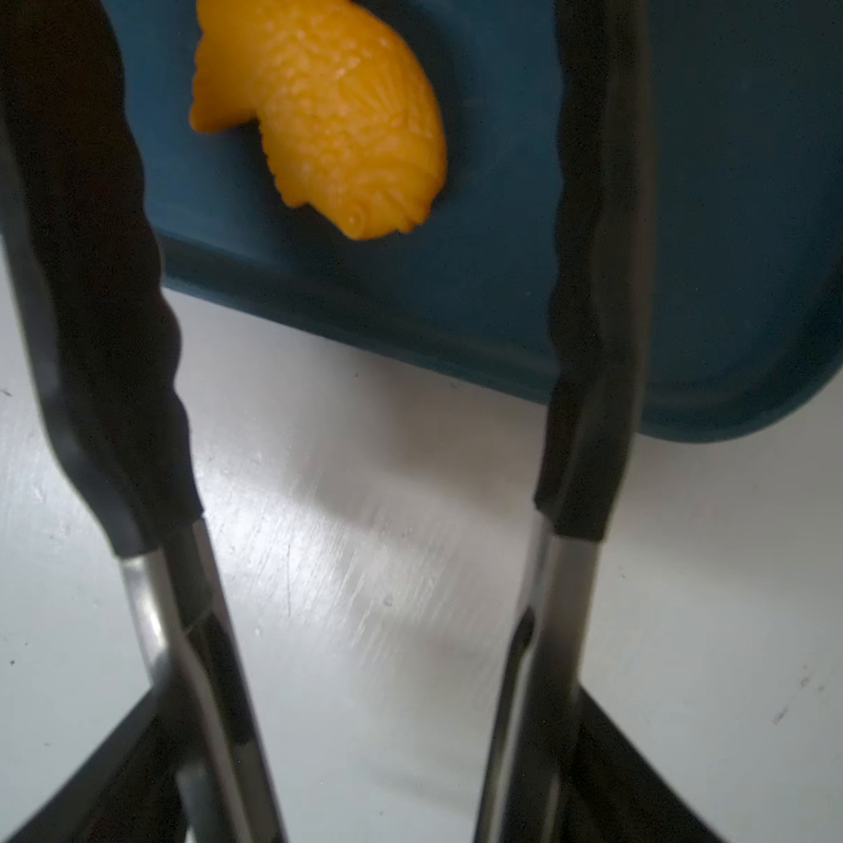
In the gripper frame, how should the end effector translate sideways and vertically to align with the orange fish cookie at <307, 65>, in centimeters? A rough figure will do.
1 centimeter to the left; 10 centimeters up

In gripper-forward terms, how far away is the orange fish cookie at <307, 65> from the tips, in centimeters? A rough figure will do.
About 5 centimeters

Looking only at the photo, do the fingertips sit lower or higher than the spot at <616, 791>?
Higher

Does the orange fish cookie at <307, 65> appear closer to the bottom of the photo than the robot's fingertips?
Nope

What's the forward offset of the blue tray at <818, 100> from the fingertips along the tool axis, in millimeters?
About 67 millimeters

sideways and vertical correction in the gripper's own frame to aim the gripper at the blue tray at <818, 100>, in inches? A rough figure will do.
4 inches to the right and 4 inches up

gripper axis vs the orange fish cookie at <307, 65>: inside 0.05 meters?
Nope

